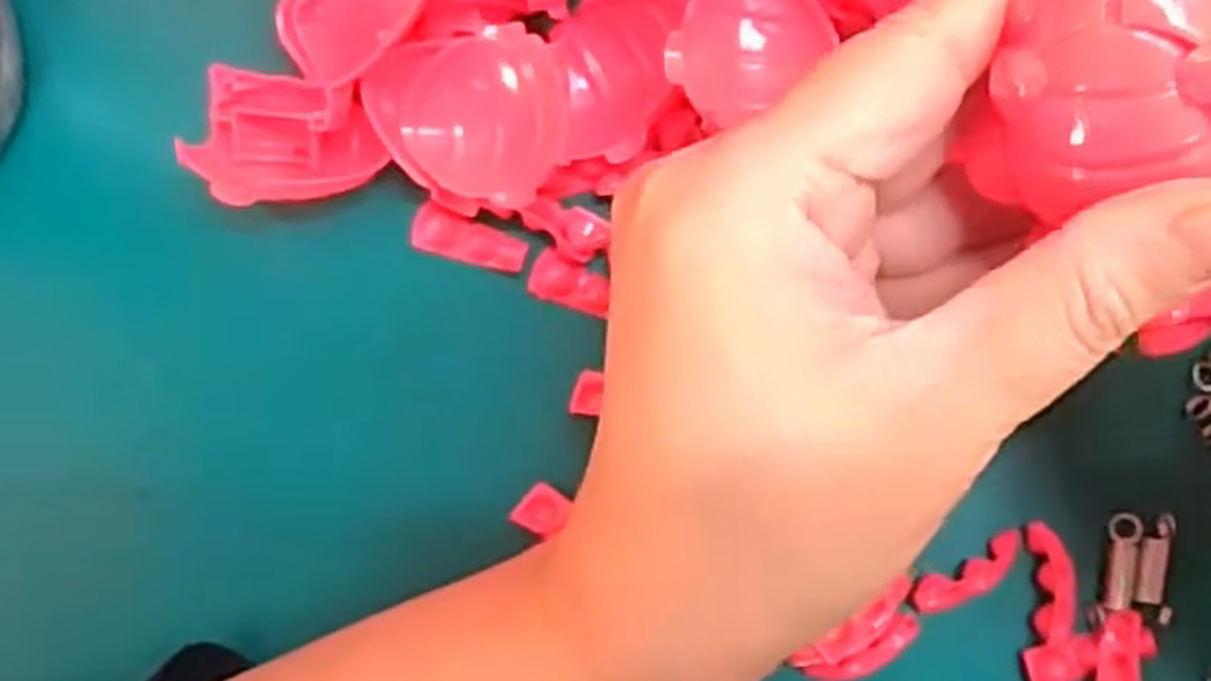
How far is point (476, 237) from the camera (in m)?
0.281
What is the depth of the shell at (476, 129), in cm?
26.8
